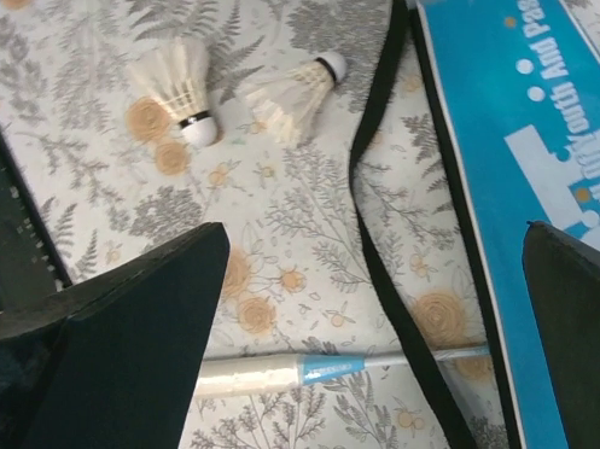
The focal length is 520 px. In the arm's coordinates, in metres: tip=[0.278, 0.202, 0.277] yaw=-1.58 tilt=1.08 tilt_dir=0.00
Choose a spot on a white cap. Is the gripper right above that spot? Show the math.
White cap: pixel (198, 132)
Spot straight below the gripper: (380, 259)
Error right in the picture ≈ -0.145 m
Error up in the picture ≈ 0.099 m
Picture right, in the arm's axes = (cos(yaw), sin(yaw)) = (cos(-1.58), sin(-1.58)) = (-0.009, -1.000)
Picture up, in the arm's axes = (-sin(yaw), cos(yaw)) = (1.000, -0.009)
Move = error right × picture right + error up × picture up = -0.145 × (-0.009, -1.000) + 0.099 × (1.000, -0.009) = (0.100, 0.144) m
Goal = tip + move = (0.278, 0.202) + (0.100, 0.144) = (0.378, 0.346) m
Length of the move = √(0.100² + 0.144²) = 0.175 m
Lined up (within 0.02 m)? 0.175 ≥ 0.02, so no
